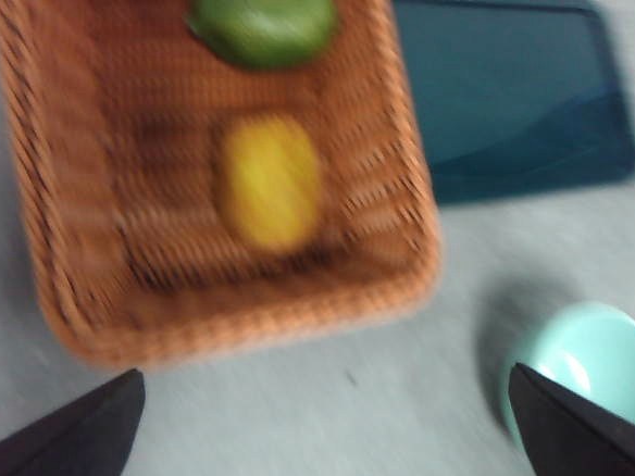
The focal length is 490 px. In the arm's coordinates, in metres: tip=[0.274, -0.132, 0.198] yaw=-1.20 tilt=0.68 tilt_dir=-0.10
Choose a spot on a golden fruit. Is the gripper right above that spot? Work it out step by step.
Golden fruit: pixel (269, 183)
Where the gripper would land: (225, 382)
Offset right in the picture ≈ 0.008 m
Offset up in the picture ≈ 0.099 m
Picture right, in the arm's axes = (cos(yaw), sin(yaw)) = (cos(-1.20), sin(-1.20)) = (0.362, -0.932)
Picture up, in the arm's axes = (-sin(yaw), cos(yaw)) = (0.932, 0.362)
Move = offset right × picture right + offset up × picture up = 0.008 × (0.362, -0.932) + 0.099 × (0.932, 0.362) = (0.095, 0.028) m
Target = tip + move = (0.274, -0.132) + (0.095, 0.028) = (0.369, -0.104) m
Length of the move = √(0.095² + 0.028²) = 0.099 m
Lined up (within 0.02 m)? 0.099 ≥ 0.02, so no
